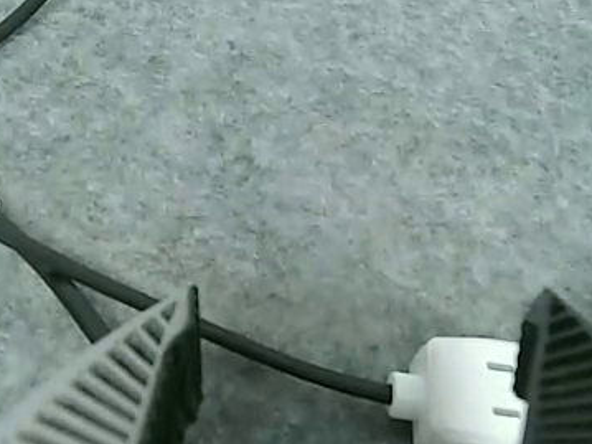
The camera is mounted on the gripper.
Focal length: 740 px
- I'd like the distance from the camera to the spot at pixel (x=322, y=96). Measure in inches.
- 9 inches
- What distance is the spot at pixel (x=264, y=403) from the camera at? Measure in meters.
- 0.17 meters
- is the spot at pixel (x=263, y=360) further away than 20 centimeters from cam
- no
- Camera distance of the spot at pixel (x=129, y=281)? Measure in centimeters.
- 18 centimeters
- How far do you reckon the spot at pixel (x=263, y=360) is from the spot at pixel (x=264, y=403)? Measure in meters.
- 0.01 meters
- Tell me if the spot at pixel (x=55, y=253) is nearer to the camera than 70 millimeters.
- no
